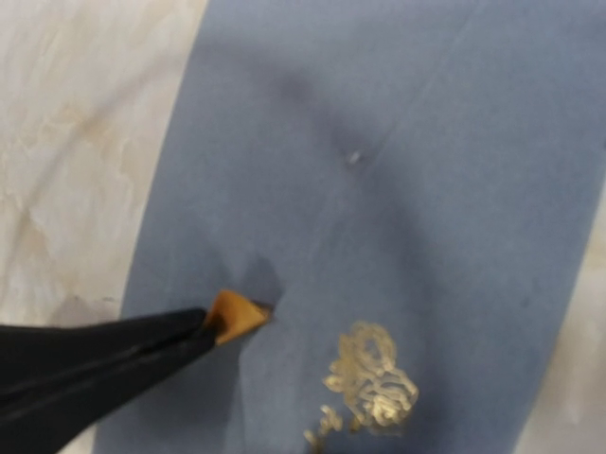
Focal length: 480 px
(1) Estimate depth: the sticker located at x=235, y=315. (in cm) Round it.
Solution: Depth: 11 cm.
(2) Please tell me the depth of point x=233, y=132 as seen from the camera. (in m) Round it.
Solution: The depth is 0.12 m.
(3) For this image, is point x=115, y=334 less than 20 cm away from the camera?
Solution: yes
